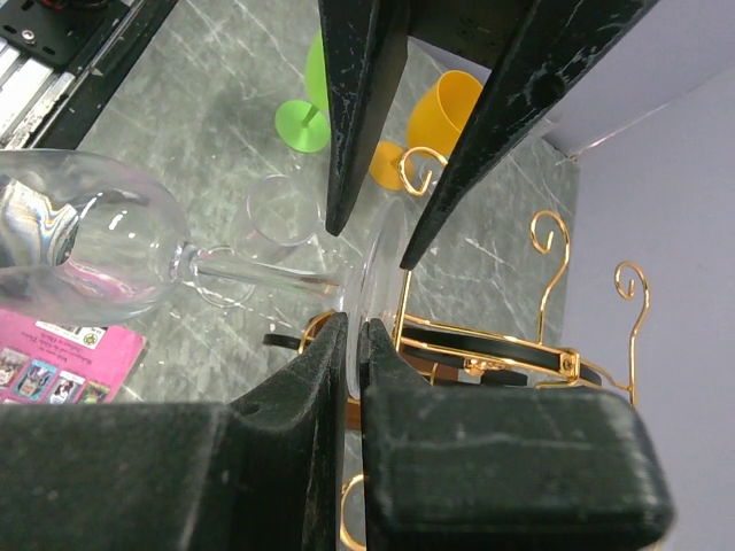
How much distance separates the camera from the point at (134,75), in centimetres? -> 50.0 cm.
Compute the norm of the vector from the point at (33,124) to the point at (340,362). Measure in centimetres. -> 48.9 cm.
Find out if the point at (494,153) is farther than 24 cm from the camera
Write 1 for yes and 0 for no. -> 0
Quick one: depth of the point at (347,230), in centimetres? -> 58.5 cm.
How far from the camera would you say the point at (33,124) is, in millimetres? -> 440 mm.
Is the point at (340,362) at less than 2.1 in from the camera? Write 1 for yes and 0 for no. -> 0
